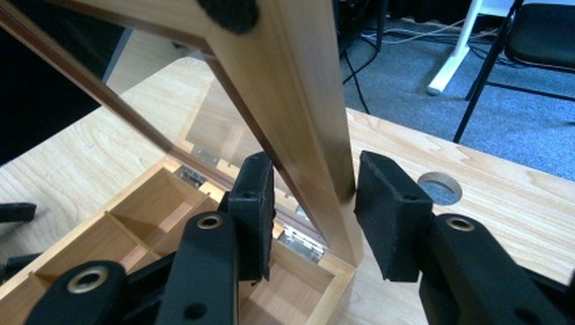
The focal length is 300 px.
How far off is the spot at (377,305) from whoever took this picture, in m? about 0.271 metres
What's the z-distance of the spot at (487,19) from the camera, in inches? about 62.2 inches
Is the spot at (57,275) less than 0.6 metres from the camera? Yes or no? yes
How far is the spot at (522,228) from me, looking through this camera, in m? about 0.307 metres
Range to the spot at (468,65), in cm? about 148.2 centimetres
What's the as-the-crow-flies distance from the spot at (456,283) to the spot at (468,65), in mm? about 1754 millimetres
